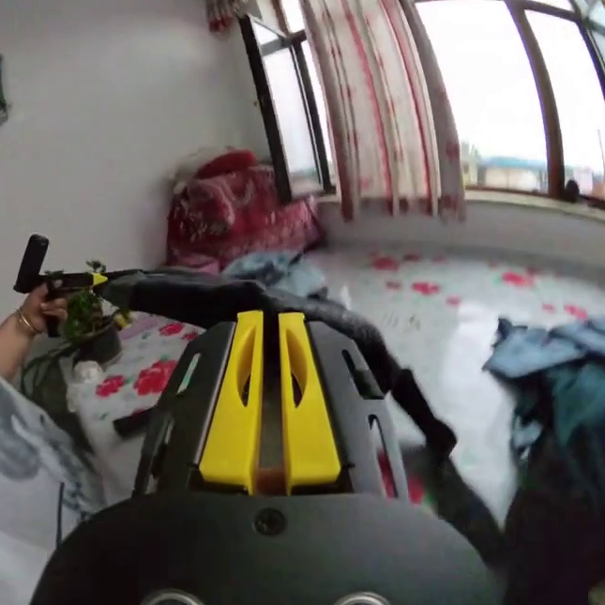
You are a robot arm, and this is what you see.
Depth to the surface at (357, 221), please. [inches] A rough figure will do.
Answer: 91 in
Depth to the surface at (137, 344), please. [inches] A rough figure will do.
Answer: 50 in
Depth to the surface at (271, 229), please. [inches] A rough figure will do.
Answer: 77 in
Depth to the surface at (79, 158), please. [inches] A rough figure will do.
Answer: 48 in
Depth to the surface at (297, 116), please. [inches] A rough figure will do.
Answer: 86 in
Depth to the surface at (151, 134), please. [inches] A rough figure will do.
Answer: 62 in
